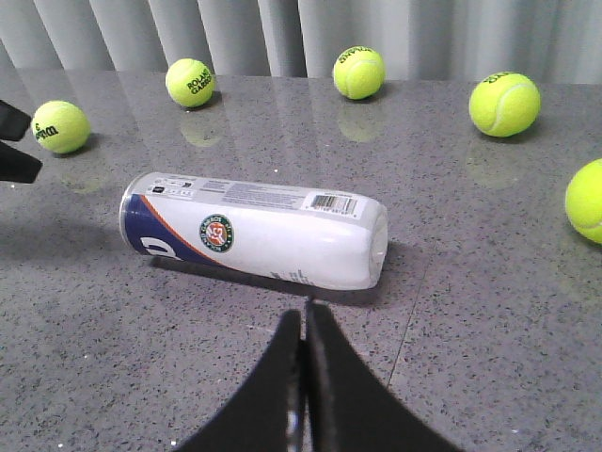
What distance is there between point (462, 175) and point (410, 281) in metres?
0.15

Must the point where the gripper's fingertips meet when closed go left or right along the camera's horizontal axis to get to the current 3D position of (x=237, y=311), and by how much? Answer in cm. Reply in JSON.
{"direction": "left", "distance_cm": 4.9}

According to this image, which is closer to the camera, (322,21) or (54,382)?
(54,382)

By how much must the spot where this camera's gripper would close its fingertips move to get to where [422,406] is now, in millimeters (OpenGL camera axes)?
(70, -79, -156)

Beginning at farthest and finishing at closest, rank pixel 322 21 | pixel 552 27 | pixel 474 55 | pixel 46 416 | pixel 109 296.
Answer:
pixel 322 21 > pixel 474 55 > pixel 552 27 > pixel 109 296 > pixel 46 416

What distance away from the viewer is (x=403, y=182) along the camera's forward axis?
1.499 feet

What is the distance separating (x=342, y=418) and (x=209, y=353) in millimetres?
272

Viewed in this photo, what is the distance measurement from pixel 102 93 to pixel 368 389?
32.54 inches

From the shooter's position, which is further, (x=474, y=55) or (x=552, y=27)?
(x=474, y=55)

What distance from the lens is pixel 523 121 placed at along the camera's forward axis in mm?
468

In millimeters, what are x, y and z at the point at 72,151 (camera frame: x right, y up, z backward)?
(-295, 84, -613)

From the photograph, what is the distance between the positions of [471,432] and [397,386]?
0.154 feet

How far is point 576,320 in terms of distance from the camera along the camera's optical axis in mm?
304

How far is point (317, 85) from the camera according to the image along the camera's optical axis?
69.0 cm

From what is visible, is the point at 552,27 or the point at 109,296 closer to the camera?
the point at 109,296

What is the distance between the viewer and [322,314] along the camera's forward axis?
10.8 centimetres

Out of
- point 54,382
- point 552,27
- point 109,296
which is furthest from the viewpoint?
point 552,27

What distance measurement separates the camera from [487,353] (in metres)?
0.29

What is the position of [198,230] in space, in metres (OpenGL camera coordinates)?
(-0.075, -0.011, -0.346)

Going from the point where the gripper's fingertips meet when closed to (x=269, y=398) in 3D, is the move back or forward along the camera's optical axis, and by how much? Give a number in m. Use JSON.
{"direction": "back", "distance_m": 0.042}

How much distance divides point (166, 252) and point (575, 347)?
290 mm

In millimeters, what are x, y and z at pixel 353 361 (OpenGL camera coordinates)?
(10, -27, -86)

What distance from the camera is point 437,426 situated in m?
0.26

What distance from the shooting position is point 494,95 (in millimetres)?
463

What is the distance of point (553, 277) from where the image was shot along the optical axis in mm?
336

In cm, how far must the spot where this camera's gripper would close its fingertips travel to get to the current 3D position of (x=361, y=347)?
20.5

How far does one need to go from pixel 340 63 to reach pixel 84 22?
0.56 metres
